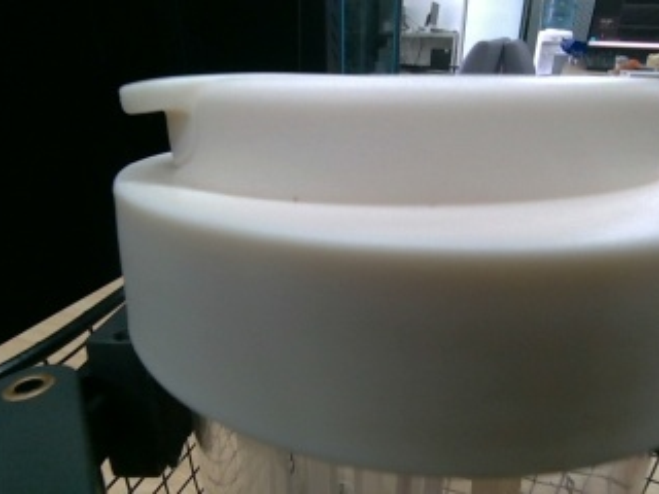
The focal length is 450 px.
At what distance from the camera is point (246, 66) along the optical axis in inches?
46.91

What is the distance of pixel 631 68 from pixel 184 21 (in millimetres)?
1240

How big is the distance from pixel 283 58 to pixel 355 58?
1.217ft

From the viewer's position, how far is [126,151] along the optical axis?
4.053 feet

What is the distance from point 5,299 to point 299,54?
889 millimetres

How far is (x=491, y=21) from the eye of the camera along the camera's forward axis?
3.779m

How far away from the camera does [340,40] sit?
1.262 meters

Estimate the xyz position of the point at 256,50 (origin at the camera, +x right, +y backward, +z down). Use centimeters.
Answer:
(-18.6, -116.2, -50.5)

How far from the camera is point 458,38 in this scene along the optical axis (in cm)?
381.5

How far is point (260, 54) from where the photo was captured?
116.2cm

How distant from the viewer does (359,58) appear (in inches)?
57.38

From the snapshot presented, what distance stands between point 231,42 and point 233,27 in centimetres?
3.5

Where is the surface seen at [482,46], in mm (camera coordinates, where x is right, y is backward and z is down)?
(1065, -3022, -1395)

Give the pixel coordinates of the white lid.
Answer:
(443, 256)

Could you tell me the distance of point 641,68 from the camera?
1209mm
